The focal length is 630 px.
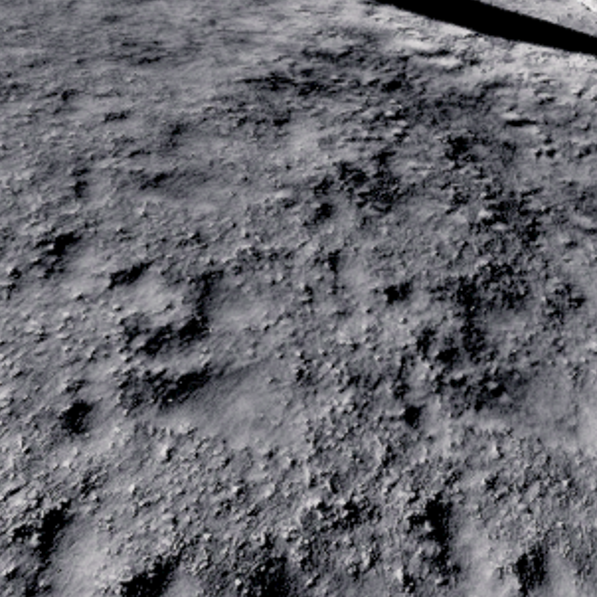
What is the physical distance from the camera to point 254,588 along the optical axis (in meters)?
6.07

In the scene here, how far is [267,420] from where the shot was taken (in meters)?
7.51

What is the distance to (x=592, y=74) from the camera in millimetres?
20211

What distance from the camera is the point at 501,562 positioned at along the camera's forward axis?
7199mm

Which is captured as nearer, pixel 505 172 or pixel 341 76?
pixel 505 172

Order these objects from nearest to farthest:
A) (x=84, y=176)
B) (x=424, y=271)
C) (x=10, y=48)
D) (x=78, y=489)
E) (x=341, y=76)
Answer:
(x=78, y=489) < (x=84, y=176) < (x=424, y=271) < (x=10, y=48) < (x=341, y=76)

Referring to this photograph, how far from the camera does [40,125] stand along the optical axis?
33.3 ft

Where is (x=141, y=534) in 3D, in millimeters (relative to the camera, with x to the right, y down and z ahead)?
(-1559, 2304, 6039)

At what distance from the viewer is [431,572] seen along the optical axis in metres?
6.84

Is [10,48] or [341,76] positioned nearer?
[10,48]

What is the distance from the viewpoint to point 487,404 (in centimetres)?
885

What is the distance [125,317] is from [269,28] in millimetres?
10990

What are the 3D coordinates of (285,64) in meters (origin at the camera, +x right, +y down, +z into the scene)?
(-0.39, -5.43, 14.70)

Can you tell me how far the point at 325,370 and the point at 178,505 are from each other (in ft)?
9.08

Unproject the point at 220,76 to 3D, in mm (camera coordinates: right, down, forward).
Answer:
(-1722, -4736, 13272)

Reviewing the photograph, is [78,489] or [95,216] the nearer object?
[78,489]

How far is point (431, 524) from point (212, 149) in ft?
23.4

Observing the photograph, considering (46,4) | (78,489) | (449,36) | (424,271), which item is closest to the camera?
(78,489)

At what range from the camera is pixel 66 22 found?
42.5ft

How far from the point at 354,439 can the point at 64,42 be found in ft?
32.8

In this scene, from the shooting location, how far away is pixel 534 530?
25.1 feet

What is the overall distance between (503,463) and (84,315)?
5442mm

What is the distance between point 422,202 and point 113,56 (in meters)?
6.86
